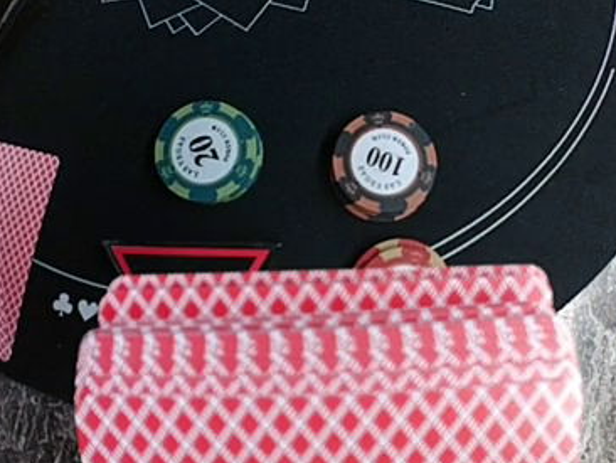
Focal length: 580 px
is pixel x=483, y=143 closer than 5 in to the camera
nope
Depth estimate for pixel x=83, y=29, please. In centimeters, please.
23
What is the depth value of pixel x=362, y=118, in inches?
9
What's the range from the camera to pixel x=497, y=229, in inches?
9
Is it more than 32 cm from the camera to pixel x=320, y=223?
nope
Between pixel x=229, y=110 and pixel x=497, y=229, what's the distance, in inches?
5
